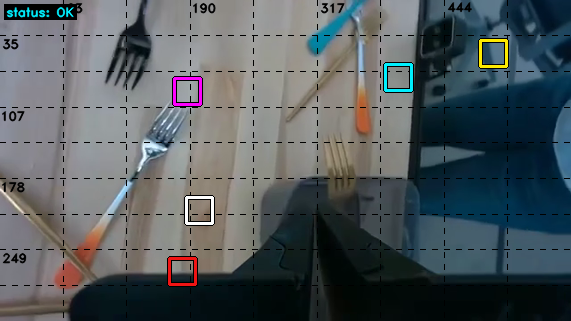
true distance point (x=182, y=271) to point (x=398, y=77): 338 millimeters
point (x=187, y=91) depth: 267 millimeters
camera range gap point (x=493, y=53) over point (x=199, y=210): 1342 millimeters
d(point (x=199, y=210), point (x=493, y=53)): 1946 millimeters
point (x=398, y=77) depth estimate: 374 millimeters
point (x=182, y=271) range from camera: 263 millimeters
